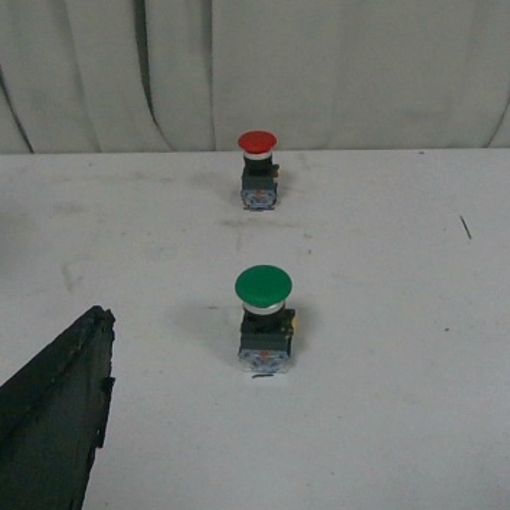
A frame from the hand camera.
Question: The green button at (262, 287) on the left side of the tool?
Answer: yes

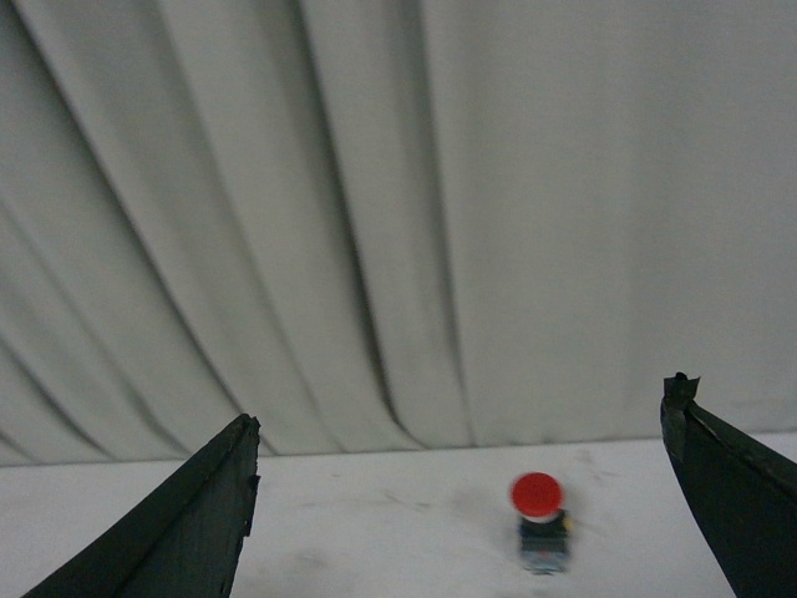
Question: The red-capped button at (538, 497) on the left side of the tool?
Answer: no

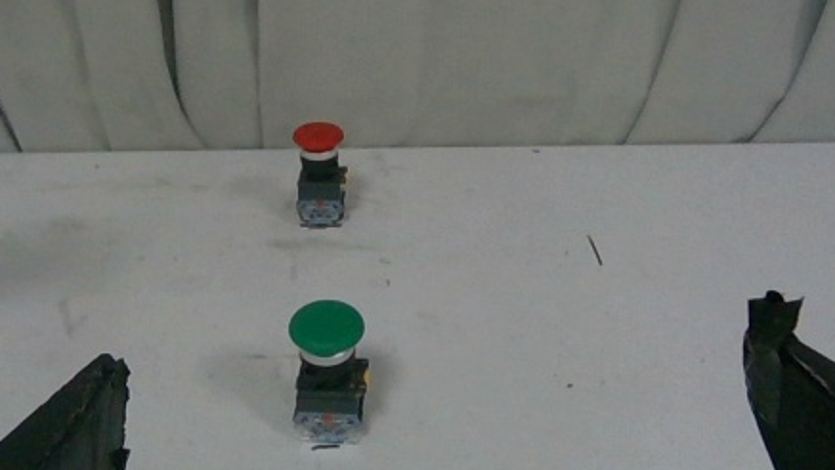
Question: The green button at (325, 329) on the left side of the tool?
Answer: yes

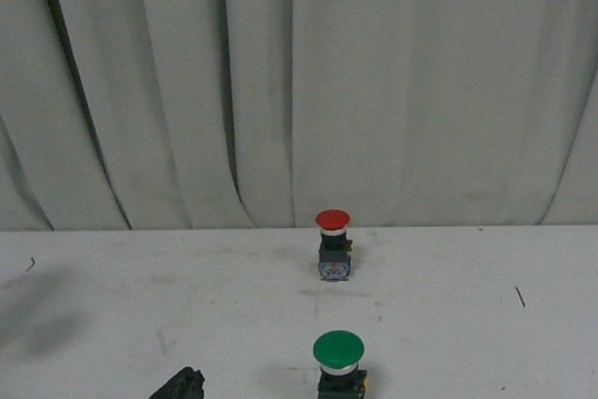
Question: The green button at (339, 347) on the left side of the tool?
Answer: yes

